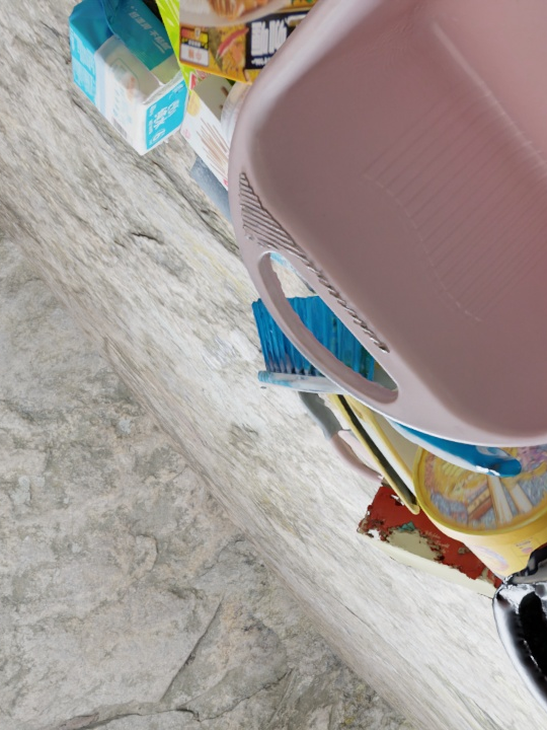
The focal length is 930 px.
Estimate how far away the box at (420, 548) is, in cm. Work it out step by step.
Endpoints: (368, 505), (491, 597)
Actual size ≈ 14.3 cm
Apparent size = √((491 - 368)² + (597 - 505)²) = 154 px
Depth = focal length × actual size / apparent size = 930 × 14.3 / 154 = 86.4 cm
